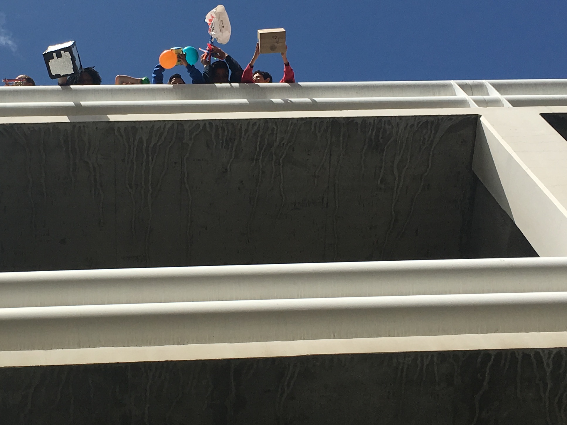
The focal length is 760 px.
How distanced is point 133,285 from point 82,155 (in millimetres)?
2960

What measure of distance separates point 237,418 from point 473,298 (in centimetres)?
212

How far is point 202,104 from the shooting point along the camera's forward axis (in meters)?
9.07

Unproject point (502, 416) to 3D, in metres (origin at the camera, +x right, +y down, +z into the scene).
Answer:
(1.54, 1.45, 5.83)

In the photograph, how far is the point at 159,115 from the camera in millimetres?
8813

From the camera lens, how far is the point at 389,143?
924cm

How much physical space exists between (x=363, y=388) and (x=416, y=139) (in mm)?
4358

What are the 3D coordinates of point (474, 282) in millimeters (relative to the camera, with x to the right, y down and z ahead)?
(1562, 568, 6659)

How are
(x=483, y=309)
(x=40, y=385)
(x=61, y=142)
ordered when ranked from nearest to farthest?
1. (x=40, y=385)
2. (x=483, y=309)
3. (x=61, y=142)

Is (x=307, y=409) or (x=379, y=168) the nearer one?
(x=307, y=409)

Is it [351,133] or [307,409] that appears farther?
[351,133]

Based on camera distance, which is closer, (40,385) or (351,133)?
(40,385)

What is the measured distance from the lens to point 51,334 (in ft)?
18.4

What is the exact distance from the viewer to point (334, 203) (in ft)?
30.8

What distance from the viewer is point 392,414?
18.6 ft

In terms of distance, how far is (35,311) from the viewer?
5643 mm

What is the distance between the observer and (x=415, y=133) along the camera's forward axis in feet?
30.2

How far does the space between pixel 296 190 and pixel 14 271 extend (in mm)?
3474

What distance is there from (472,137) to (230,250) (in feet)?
10.4

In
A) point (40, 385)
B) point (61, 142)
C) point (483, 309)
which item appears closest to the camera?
point (40, 385)

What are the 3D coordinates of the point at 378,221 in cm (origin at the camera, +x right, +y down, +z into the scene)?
(114, 9, 959)

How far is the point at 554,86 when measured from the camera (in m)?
10.4

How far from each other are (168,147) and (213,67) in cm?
142
